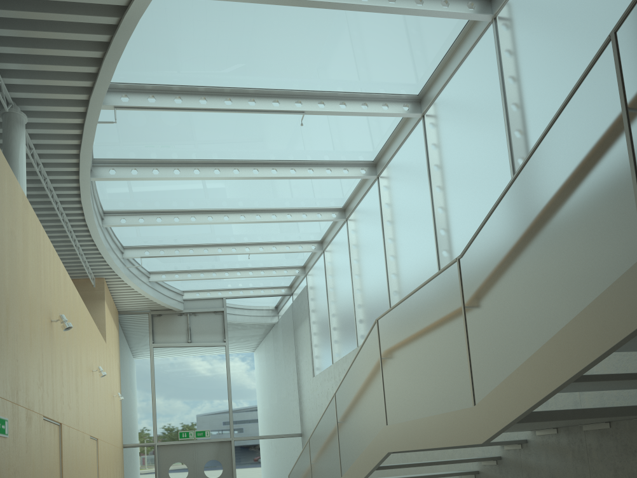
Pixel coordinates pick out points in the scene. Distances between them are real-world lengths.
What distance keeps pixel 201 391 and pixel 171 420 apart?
1.10 meters

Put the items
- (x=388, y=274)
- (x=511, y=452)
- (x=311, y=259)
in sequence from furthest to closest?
(x=311, y=259)
(x=388, y=274)
(x=511, y=452)

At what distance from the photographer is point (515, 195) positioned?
3.19 m

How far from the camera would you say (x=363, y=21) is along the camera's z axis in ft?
22.1

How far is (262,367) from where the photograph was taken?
1469 centimetres

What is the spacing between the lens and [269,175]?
9153mm

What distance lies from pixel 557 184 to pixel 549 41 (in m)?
3.28

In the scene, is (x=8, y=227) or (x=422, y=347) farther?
(x=8, y=227)

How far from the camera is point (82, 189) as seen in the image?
314 inches

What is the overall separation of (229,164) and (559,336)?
7.03 meters

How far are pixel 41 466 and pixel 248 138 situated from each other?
5.30 meters

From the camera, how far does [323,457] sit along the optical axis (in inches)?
259

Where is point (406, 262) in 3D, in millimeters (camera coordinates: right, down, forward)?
(1318, 348, 8327)

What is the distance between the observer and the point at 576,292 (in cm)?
262

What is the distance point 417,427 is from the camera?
405 centimetres

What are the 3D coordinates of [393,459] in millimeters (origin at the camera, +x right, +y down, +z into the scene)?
(1220, 3476, 8169)

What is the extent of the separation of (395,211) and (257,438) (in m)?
8.03

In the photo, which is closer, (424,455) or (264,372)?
(424,455)

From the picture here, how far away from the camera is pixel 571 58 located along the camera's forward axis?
5330 mm

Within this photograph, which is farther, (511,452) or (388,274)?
(388,274)

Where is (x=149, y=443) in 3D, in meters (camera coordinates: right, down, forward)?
(-4.39, 5.10, 13.09)

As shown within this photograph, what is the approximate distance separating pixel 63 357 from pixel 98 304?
5108mm

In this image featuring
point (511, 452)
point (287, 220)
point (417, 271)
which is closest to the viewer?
point (511, 452)
